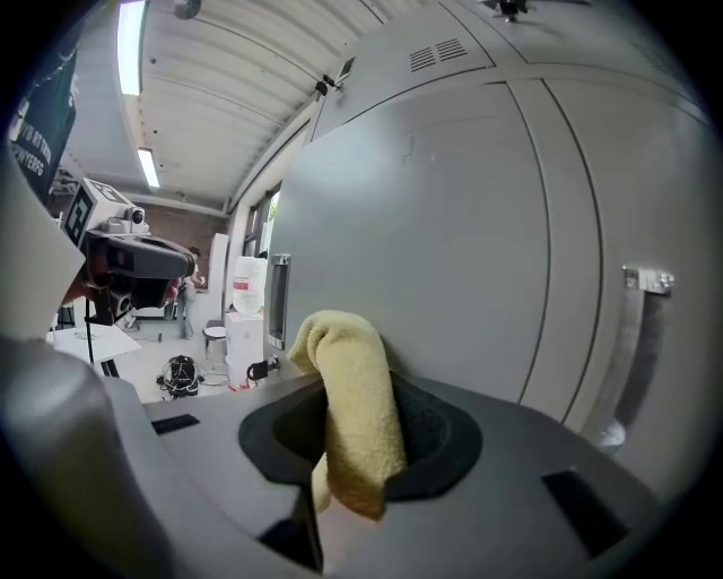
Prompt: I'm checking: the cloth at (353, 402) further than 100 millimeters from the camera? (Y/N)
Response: N

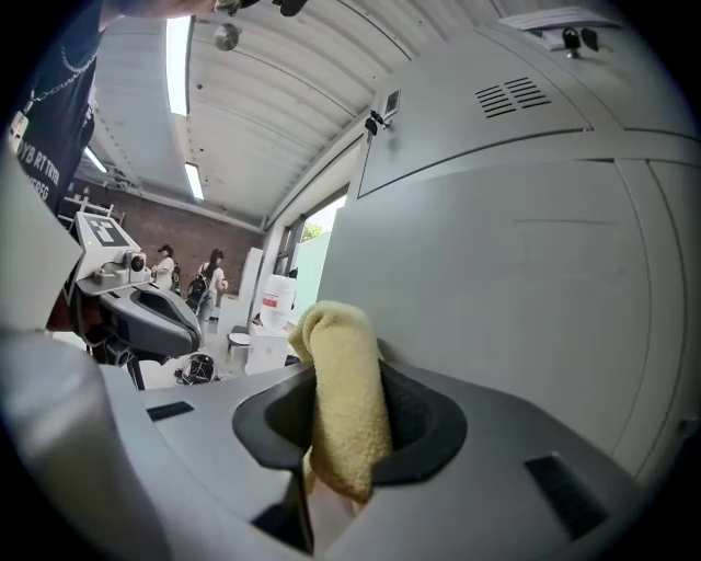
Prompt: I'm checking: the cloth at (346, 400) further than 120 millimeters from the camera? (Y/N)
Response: N

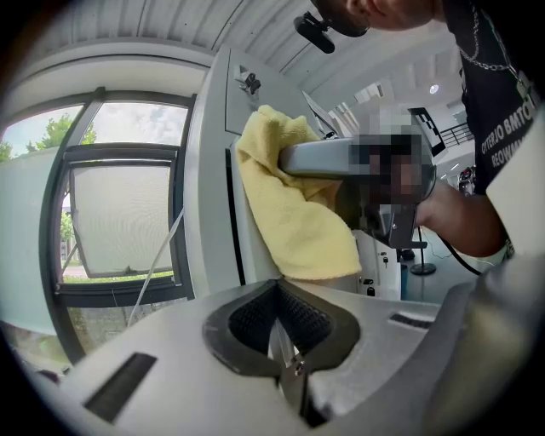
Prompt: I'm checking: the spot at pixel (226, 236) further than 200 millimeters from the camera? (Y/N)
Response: N

